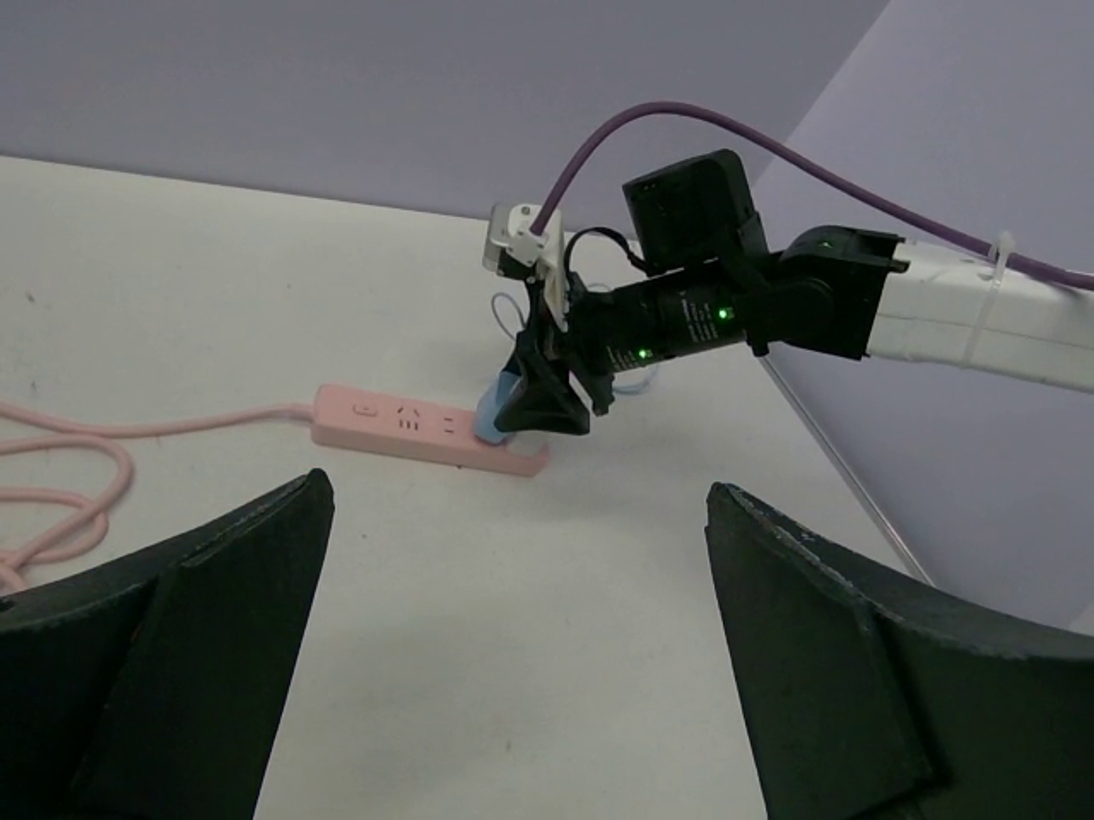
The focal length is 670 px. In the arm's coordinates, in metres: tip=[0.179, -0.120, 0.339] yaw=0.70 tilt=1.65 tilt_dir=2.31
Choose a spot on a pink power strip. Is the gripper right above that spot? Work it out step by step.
Pink power strip: pixel (354, 419)
Going straight down, the gripper lands: below the image
Gap right in the image ≈ -0.020 m
Gap up in the image ≈ 0.278 m
Image right, in the arm's axes = (cos(yaw), sin(yaw)) = (cos(0.70), sin(0.70)) = (0.765, 0.644)
Image up, in the arm's axes = (-sin(yaw), cos(yaw)) = (-0.644, 0.765)
Move = gap right * image right + gap up * image up = -0.020 * (0.765, 0.644) + 0.278 * (-0.644, 0.765) = (-0.194, 0.200) m
New position = tip + move = (0.179, -0.120) + (-0.194, 0.200) = (-0.015, 0.080) m
Length of the move = sqrt((-0.194)^2 + 0.200^2) = 0.279 m
Lined up (within 0.02 m)? 0.279 >= 0.02, so no
